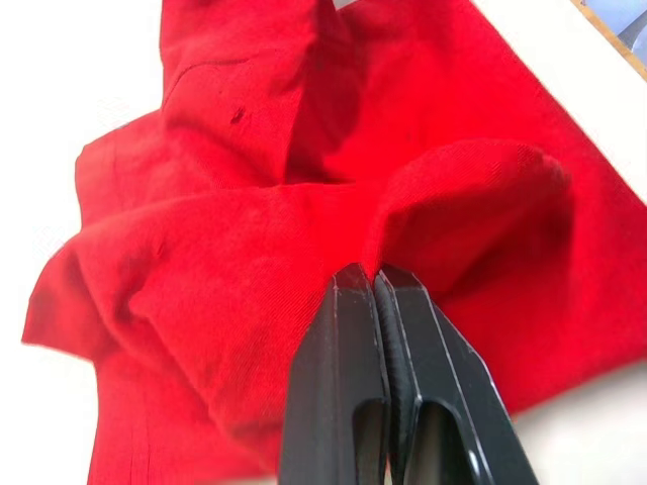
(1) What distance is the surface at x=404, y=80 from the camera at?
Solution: 6.2 in
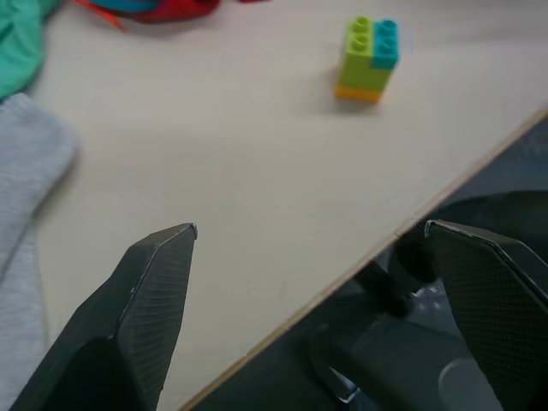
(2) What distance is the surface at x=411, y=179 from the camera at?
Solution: 7.5 in
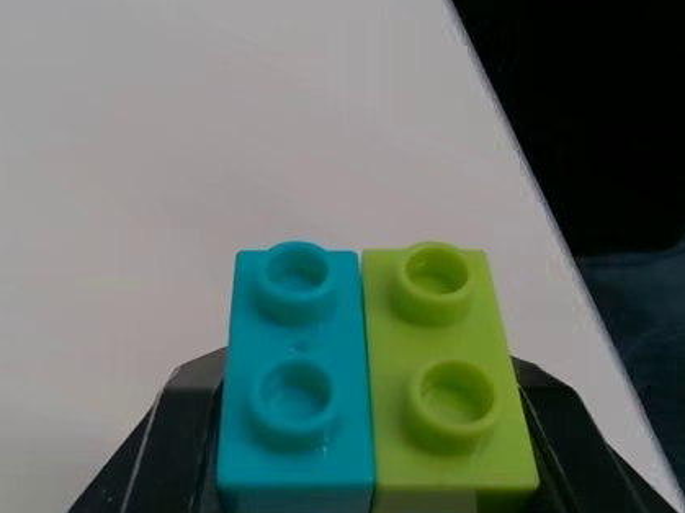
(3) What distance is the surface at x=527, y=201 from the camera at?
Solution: 8.9 in
